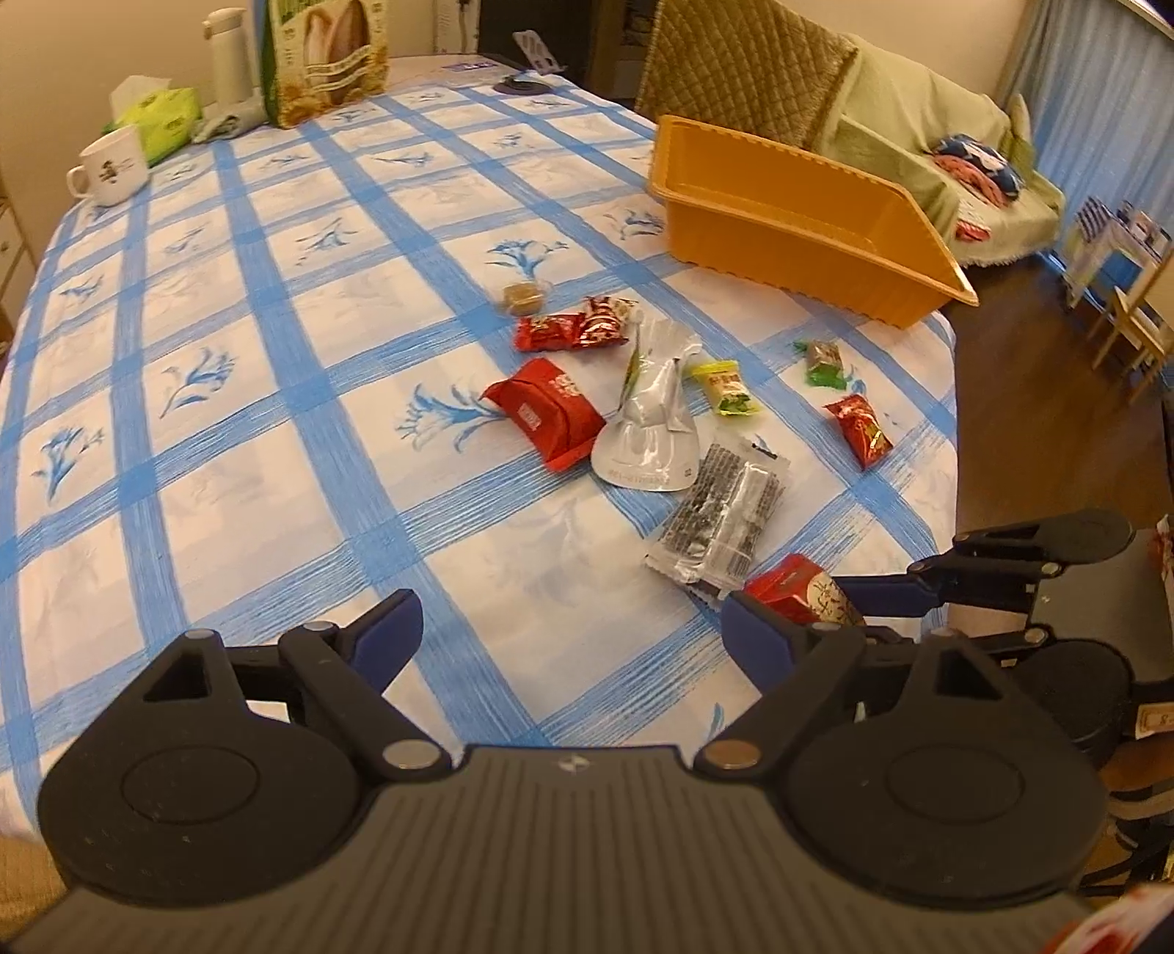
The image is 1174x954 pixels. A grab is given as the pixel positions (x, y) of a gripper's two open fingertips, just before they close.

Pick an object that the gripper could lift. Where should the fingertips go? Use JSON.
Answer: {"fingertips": [[566, 301], [588, 363]]}

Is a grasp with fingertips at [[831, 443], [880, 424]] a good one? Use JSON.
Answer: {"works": true}

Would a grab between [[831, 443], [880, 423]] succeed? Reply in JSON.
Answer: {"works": true}

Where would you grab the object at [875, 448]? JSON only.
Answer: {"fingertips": [[830, 447], [882, 422]]}

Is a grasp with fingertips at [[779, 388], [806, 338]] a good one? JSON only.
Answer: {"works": false, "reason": "slips"}

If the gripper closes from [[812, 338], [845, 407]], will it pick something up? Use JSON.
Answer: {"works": false, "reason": "blocked"}

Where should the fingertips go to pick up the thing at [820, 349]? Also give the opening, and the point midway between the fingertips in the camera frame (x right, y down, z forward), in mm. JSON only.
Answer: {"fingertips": [[773, 352], [869, 382]], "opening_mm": 75, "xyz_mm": [170, -65, 339]}

